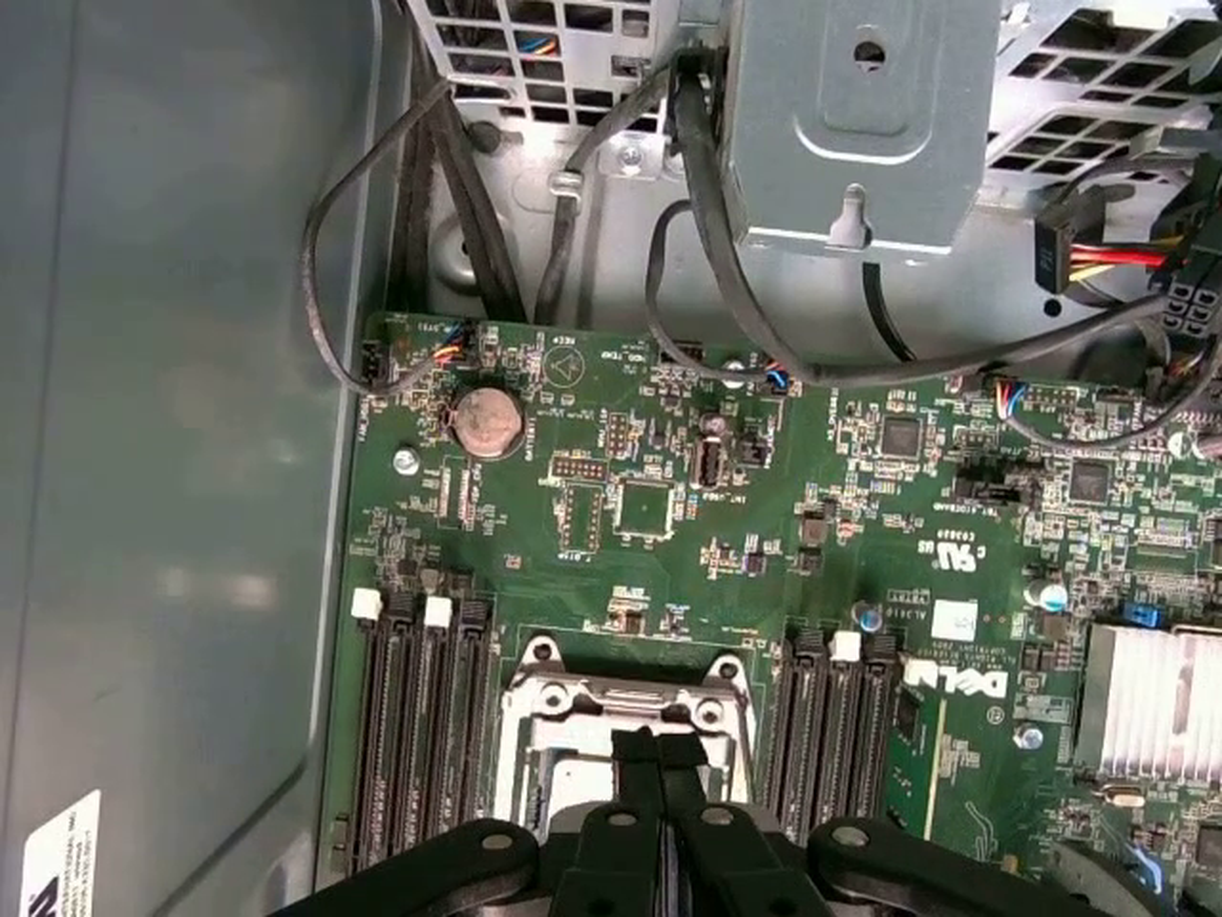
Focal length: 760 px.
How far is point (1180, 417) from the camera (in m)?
0.223
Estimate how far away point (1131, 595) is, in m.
0.226
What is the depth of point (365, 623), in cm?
21.2
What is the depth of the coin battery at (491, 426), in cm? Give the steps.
Actual size ~ 2.1 cm
Opposite edges: (468, 391), (508, 452)
Apparent size = sqrt((508 - 468)**2 + (452 - 391)**2) = 73 px
Depth = focal length * actual size / apparent size = 760 * 2.1 / 73 = 21.9 cm
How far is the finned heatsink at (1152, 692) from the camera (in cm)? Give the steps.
Actual size ~ 4.2 cm
Opposite edges: (1147, 776), (1157, 631)
Apparent size = sqrt((1157 - 1147)**2 + (776 - 631)**2) = 145 px
Depth = focal length * actual size / apparent size = 760 * 4.2 / 145 = 22.0 cm
